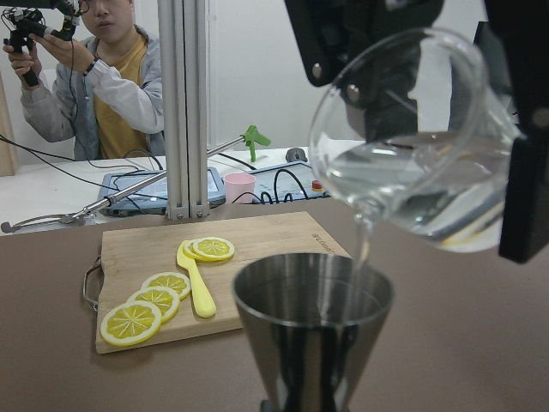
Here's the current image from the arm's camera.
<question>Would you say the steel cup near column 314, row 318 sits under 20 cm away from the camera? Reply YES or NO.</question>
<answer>YES</answer>
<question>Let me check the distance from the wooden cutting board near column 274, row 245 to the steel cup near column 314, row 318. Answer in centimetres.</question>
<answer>about 43.6 cm</answer>
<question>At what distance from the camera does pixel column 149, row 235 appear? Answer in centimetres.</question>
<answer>about 58.4 cm</answer>
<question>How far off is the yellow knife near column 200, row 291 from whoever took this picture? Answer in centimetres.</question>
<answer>about 45.3 cm</answer>
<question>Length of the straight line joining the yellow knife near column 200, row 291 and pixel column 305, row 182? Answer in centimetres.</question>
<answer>about 68.1 cm</answer>
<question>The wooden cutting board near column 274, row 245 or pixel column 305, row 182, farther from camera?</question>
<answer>pixel column 305, row 182</answer>
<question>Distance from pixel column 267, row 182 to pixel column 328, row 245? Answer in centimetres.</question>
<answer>about 51.9 cm</answer>
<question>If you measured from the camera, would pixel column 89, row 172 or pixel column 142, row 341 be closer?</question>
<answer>pixel column 142, row 341</answer>
